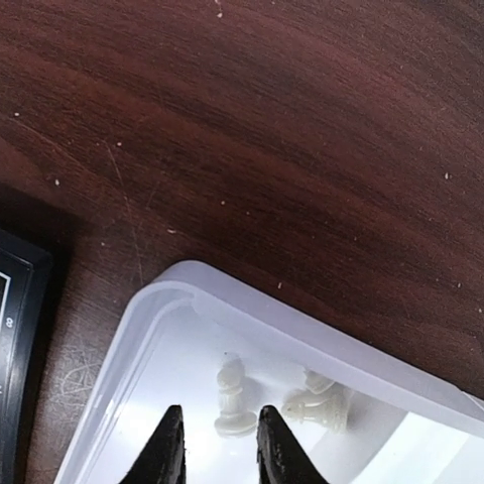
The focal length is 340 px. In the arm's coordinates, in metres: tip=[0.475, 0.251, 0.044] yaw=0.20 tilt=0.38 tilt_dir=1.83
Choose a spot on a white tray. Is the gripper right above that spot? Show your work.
White tray: pixel (190, 280)
Where the gripper would land: (223, 386)
Error right in the image ≈ -0.006 m
Error up in the image ≈ 0.045 m
Image right, in the arm's axes = (cos(yaw), sin(yaw)) = (cos(0.20), sin(0.20)) = (0.980, 0.199)
Image up, in the arm's axes = (-sin(yaw), cos(yaw)) = (-0.199, 0.980)
Move = error right · image right + error up · image up = -0.006 · (0.980, 0.199) + 0.045 · (-0.199, 0.980) = (-0.015, 0.043) m
Goal = tip + move = (0.475, 0.251) + (-0.015, 0.043) = (0.460, 0.294) m
Length of the move = √((-0.015)² + 0.043²) = 0.046 m
Lined up (within 0.02 m)? 0.046 ≥ 0.02, so no
